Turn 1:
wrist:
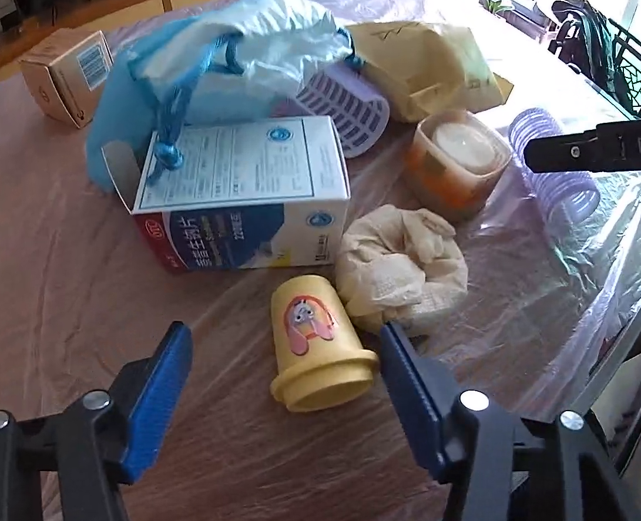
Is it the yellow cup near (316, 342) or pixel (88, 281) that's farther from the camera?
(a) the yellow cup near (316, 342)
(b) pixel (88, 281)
b
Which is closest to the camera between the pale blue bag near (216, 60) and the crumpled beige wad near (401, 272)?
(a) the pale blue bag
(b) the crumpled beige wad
a
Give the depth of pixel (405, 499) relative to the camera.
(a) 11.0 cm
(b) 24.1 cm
a
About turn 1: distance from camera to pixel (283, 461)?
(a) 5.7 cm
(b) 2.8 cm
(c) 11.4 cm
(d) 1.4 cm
c
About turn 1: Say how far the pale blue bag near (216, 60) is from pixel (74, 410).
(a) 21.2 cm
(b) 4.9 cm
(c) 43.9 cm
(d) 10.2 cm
d
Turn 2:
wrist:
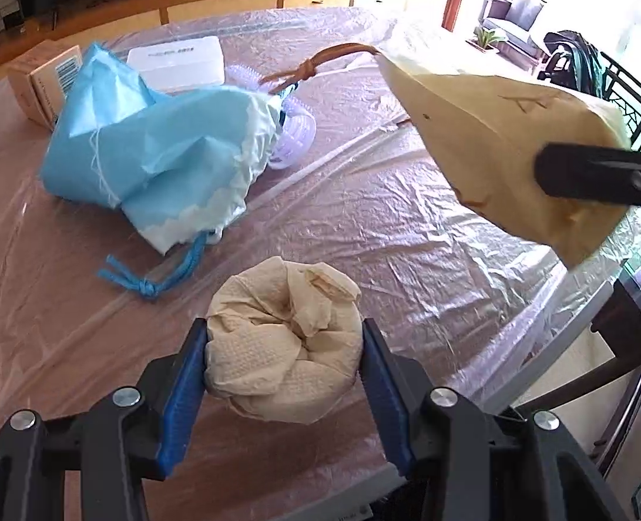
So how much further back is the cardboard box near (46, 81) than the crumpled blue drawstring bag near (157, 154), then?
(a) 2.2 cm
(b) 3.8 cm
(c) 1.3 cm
b
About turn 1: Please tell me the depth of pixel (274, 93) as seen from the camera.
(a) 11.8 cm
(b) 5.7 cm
a
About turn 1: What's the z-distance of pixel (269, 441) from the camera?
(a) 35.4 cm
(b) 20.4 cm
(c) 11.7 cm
c
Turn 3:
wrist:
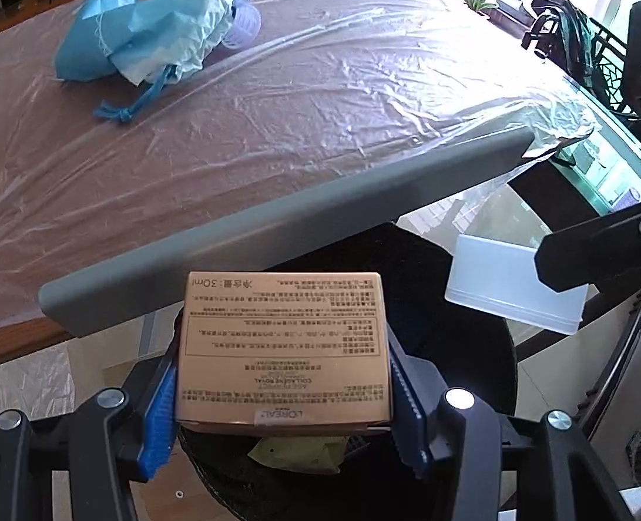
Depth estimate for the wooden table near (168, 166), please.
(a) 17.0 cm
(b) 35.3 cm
a
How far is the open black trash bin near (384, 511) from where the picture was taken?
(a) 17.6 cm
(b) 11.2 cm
a
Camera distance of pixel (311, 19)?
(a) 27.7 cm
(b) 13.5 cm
a
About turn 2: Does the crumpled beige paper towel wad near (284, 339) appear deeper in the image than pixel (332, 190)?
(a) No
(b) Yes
a
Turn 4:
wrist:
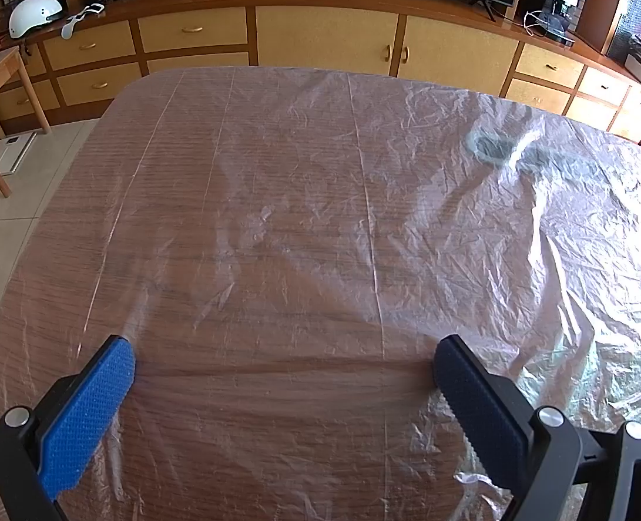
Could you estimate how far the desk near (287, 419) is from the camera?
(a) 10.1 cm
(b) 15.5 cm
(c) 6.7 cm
a
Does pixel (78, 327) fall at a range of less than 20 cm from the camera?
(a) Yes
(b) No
a
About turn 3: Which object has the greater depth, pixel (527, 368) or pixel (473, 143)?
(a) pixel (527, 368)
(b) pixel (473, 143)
a
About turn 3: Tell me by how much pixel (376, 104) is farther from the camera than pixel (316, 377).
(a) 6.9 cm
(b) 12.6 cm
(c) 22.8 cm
b
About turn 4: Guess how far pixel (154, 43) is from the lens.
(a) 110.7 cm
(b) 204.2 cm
a
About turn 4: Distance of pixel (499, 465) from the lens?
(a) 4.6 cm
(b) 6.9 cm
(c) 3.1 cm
b
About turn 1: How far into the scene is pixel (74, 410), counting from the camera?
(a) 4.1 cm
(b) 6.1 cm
b
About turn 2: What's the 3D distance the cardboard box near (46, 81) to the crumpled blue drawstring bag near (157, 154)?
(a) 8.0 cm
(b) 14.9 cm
b
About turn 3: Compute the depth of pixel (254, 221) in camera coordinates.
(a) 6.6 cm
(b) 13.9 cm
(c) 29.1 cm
b
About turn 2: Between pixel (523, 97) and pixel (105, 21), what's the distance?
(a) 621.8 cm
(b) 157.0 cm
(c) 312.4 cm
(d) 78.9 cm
b
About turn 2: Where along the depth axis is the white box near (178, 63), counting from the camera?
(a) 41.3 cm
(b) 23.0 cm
b
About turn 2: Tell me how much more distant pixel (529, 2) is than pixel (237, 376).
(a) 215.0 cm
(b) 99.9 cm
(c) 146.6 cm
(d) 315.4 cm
a
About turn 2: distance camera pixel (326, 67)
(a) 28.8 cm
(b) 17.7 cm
a
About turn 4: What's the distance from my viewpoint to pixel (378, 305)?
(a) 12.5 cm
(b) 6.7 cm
a
